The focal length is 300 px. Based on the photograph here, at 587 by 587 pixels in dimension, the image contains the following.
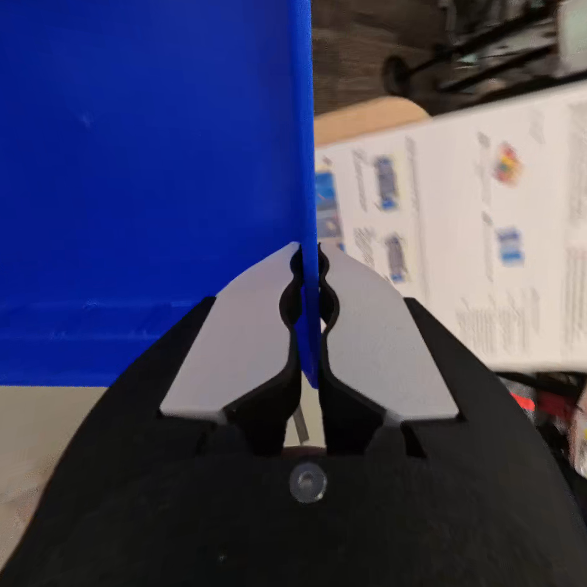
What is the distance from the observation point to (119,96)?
0.540ft

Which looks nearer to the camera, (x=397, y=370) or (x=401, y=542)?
(x=401, y=542)

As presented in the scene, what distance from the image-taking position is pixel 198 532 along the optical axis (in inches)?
1.88

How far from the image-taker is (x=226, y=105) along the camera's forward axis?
0.525 ft

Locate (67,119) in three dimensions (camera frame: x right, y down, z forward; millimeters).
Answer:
(-128, -101, 175)

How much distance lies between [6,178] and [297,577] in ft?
0.87

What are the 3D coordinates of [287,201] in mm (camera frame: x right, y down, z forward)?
(-2, -58, 185)

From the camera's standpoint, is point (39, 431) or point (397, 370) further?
point (39, 431)

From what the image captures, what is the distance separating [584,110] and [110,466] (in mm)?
399

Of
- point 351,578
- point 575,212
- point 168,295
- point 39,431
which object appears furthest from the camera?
point 39,431

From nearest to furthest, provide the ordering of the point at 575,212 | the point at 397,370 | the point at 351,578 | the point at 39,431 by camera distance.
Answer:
the point at 351,578 → the point at 397,370 → the point at 575,212 → the point at 39,431

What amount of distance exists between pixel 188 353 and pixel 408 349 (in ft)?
0.18

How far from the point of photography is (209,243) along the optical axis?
8.11 inches

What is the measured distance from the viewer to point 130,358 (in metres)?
0.18

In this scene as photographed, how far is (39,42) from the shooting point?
0.510ft

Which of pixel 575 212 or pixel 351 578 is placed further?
pixel 575 212

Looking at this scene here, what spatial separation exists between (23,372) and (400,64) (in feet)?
6.89

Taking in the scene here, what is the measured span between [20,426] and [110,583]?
48.7 cm

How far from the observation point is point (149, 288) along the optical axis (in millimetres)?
224

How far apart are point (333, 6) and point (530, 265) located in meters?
1.71

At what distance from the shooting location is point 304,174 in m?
0.10

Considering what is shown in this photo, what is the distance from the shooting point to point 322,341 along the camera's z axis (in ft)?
0.26

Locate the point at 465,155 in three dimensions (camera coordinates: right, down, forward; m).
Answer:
(0.176, -0.142, 0.288)
